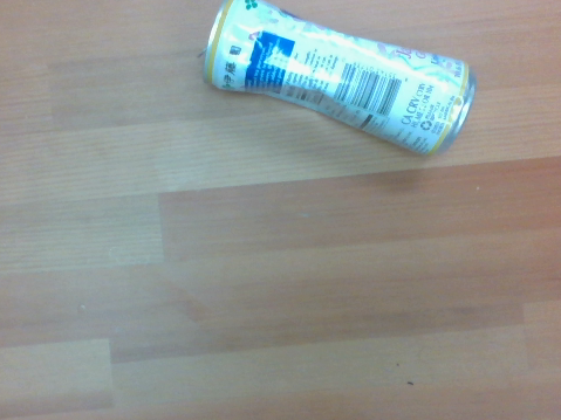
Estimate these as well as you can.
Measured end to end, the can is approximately 5.8 in.
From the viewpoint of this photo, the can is 15.1 in away.
